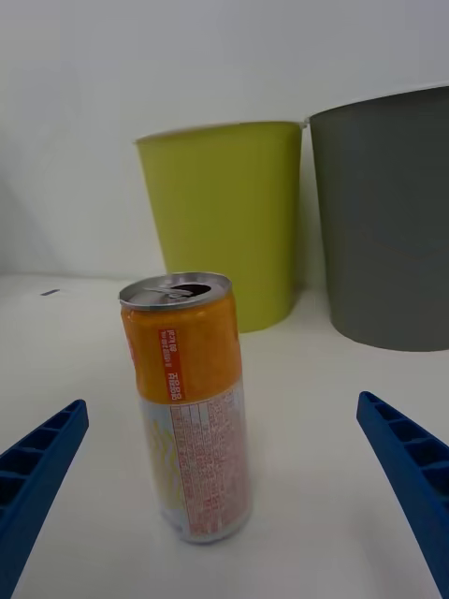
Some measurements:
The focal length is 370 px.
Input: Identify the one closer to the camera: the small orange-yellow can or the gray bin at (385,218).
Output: the small orange-yellow can
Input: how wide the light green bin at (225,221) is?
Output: 17.2 centimeters
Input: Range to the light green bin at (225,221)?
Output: 39.1 centimeters
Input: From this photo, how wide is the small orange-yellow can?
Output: 4.8 centimeters
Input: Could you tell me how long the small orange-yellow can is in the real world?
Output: 13.9 centimeters
